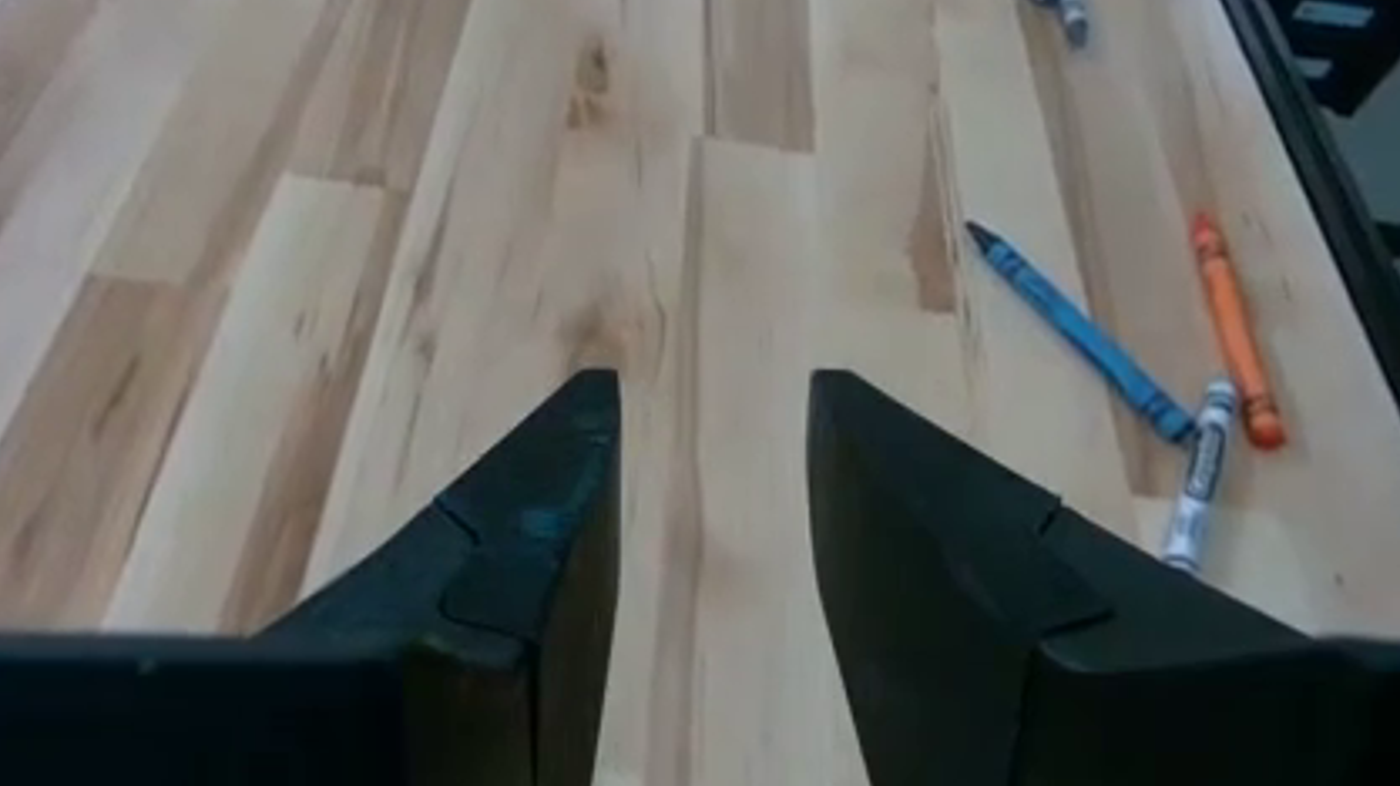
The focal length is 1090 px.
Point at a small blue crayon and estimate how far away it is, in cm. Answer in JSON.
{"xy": [1136, 384], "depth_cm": 32.6}
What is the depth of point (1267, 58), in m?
0.446
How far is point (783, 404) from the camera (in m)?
0.316
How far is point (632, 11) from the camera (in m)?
0.425
